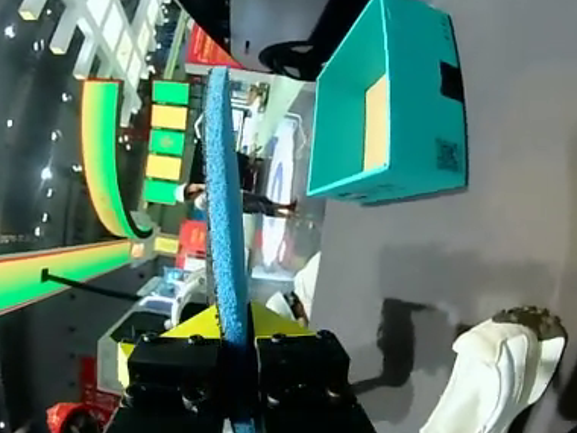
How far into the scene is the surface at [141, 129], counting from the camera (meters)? 6.76
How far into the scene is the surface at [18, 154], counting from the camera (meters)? 4.57
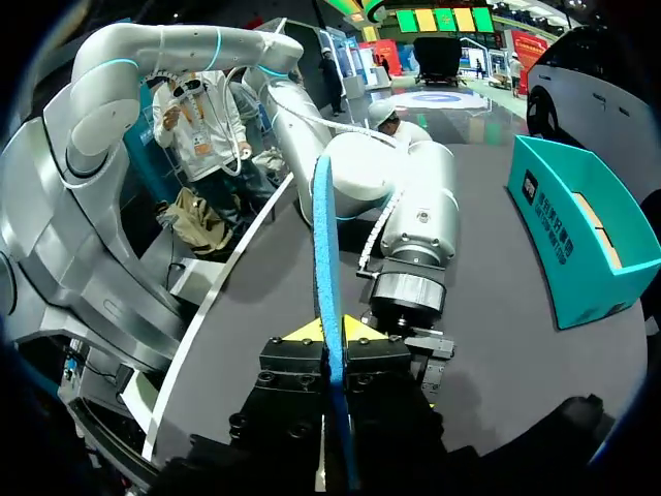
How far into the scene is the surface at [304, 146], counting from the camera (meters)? 0.34
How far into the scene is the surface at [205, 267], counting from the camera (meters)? 0.84
